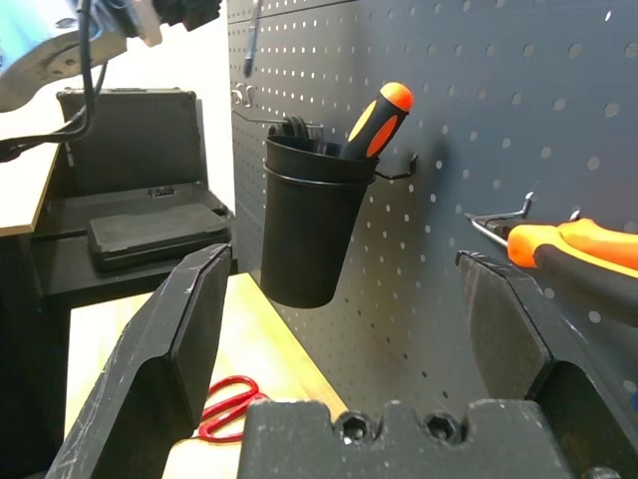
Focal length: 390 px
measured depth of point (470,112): 0.245 meters
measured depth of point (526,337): 0.086 meters
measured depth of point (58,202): 1.290 meters
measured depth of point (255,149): 0.600 meters
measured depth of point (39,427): 0.899 meters
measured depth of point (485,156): 0.239 meters
